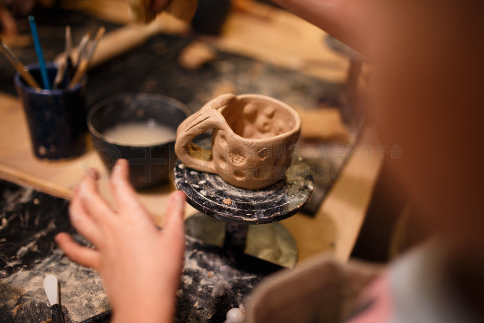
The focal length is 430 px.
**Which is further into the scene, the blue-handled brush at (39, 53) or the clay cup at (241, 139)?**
The blue-handled brush.

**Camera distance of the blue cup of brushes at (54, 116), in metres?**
About 0.479 metres.

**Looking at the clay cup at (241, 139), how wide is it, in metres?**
About 0.111 metres.

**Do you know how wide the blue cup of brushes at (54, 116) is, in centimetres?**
About 6.9 centimetres.

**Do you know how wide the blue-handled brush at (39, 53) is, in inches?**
About 0.3 inches.

